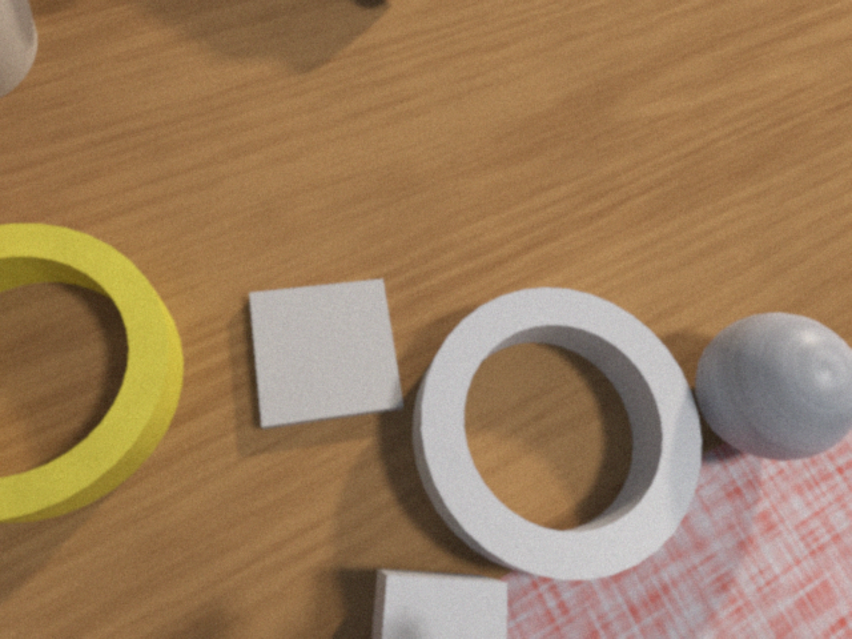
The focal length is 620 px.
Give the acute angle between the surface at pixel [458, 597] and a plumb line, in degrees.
about 90 deg
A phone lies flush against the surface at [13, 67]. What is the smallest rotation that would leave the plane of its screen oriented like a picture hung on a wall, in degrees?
about 12 deg
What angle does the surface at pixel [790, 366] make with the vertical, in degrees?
about 65 deg
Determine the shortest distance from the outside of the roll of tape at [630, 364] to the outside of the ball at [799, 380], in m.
about 0.005 meters
